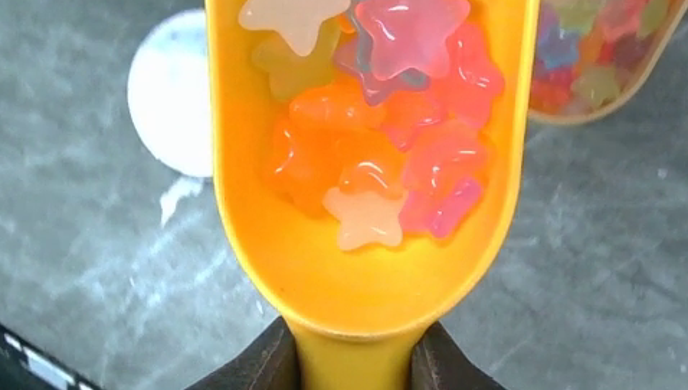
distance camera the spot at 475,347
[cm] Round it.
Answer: 31
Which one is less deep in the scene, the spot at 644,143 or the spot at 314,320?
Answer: spot at 314,320
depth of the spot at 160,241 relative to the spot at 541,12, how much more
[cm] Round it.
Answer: 6
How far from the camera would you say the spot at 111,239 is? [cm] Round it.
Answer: 35
